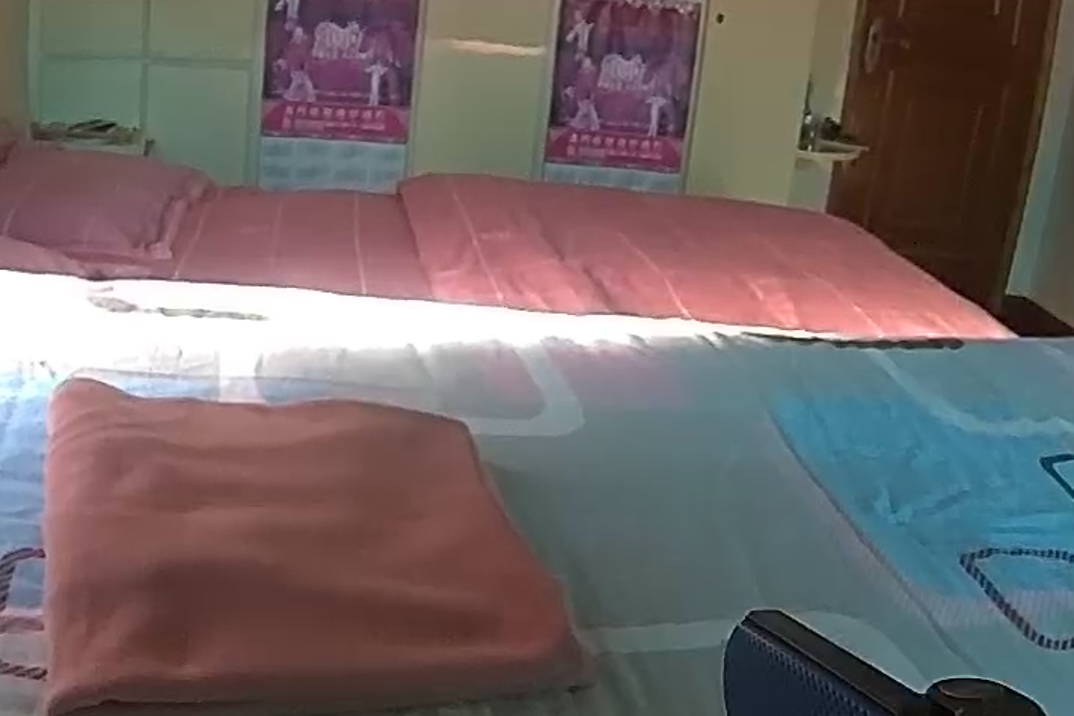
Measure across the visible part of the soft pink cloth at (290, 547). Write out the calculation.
True span ≈ 24.9 cm
Endpoints: (45, 556), (526, 540)
Apparent span = √((526 − 45)² + (556 − 540)²) = 481 px
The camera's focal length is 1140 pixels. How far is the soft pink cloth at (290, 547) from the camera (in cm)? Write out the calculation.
Depth = focal length × true span / apparent span = 1140 × 24.9 / 481 = 59.0 cm
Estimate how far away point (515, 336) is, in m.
0.92
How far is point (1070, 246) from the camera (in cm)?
354.5
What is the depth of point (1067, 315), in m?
3.57
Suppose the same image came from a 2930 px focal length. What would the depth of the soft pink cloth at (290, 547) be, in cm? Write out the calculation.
Depth = focal length × true span / apparent span = 2930 × 24.9 / 481 = 151.7 cm
